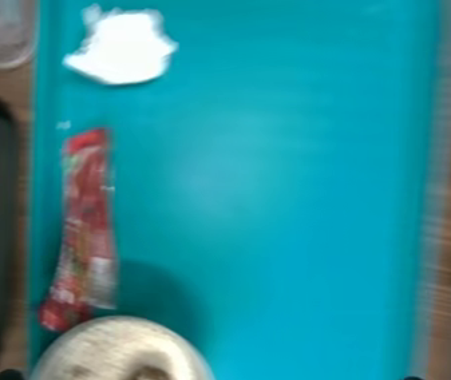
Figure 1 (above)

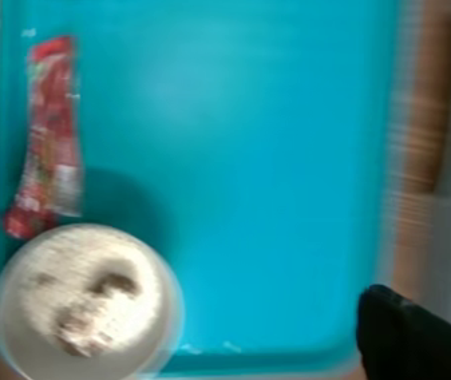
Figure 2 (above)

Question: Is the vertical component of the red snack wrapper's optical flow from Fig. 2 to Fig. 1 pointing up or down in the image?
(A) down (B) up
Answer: A

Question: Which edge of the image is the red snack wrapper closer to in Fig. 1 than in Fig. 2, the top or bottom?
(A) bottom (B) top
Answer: A

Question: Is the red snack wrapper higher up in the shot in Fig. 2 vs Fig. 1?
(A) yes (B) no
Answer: A

